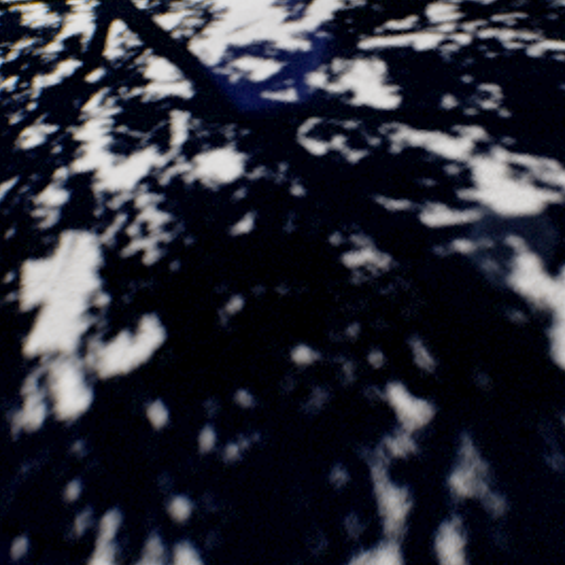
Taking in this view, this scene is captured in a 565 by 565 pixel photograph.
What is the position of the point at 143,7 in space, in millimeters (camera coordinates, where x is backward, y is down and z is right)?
(-11668, -4784, -2366)

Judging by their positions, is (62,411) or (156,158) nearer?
(62,411)

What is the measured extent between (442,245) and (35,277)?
155 inches

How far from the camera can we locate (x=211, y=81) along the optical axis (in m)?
8.75

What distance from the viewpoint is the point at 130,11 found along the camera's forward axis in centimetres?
1171

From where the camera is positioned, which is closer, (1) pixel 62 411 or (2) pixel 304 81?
(1) pixel 62 411

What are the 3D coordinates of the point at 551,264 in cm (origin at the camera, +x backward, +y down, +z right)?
(-480, -13, 198)

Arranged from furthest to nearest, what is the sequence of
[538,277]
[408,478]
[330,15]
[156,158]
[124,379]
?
[330,15] → [156,158] → [124,379] → [538,277] → [408,478]

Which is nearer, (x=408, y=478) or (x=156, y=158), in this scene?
(x=408, y=478)

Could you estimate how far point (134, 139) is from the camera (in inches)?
328

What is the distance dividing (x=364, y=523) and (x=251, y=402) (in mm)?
1237

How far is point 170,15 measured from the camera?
11.0 metres

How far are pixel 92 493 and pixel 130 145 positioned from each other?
440 centimetres

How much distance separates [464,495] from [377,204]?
2.70 m

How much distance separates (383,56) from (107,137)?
3.51 m

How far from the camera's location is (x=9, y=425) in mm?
5785

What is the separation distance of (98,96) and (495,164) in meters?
6.00

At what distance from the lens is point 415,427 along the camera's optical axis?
4.39m

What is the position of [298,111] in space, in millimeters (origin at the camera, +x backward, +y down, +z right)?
(-7497, -1938, 191)

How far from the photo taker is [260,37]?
30.3 ft

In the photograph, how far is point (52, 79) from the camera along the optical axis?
34.6 feet

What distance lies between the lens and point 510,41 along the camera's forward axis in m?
7.00

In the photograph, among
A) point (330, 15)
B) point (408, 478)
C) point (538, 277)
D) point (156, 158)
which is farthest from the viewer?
point (330, 15)
